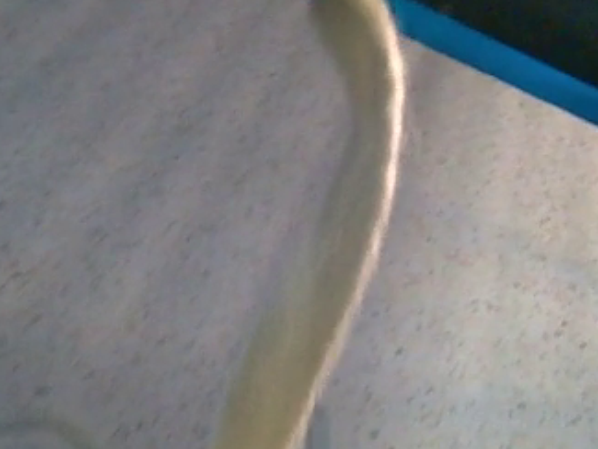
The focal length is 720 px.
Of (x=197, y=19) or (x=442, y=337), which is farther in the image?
(x=197, y=19)

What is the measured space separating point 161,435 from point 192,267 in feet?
0.297

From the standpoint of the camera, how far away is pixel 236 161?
409 millimetres

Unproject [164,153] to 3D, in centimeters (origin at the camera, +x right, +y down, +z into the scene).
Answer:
(-7.4, -3.8, 39.3)

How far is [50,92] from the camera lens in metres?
0.397

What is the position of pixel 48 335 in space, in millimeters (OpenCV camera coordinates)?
(-106, 47, 297)

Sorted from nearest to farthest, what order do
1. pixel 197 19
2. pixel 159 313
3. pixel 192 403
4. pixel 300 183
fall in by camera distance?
pixel 192 403 → pixel 159 313 → pixel 300 183 → pixel 197 19

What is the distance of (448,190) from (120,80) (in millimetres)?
209

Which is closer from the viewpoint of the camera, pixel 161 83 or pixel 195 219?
pixel 195 219

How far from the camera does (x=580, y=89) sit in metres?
0.626

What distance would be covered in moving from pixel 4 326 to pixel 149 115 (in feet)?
0.535

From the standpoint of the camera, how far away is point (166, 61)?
0.449 metres

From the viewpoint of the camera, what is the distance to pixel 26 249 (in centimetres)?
32.2

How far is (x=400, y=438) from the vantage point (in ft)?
1.045

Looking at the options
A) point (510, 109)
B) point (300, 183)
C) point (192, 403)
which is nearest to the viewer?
point (192, 403)

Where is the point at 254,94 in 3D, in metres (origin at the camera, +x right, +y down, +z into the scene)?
(-0.028, -0.081, 0.455)

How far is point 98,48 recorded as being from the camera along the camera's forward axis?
436 millimetres

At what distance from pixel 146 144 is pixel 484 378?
0.217 metres

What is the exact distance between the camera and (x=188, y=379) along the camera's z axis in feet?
0.998

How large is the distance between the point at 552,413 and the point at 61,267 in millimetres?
250

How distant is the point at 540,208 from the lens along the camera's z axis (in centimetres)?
47.0

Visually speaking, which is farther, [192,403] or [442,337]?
[442,337]

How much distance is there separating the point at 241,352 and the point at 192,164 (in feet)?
0.395
